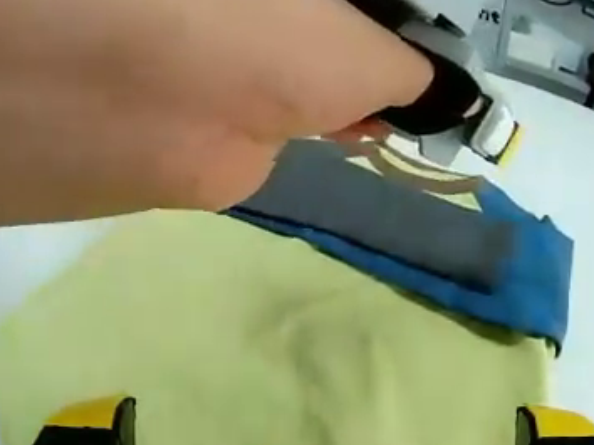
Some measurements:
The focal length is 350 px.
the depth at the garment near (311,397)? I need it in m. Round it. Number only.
0.17
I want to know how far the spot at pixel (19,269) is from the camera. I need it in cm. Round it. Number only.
24
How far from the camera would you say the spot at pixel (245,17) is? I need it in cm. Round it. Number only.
6
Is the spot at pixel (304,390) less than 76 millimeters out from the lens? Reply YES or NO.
NO
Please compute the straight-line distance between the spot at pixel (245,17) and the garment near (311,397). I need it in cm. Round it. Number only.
17
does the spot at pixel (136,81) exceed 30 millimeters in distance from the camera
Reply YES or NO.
YES
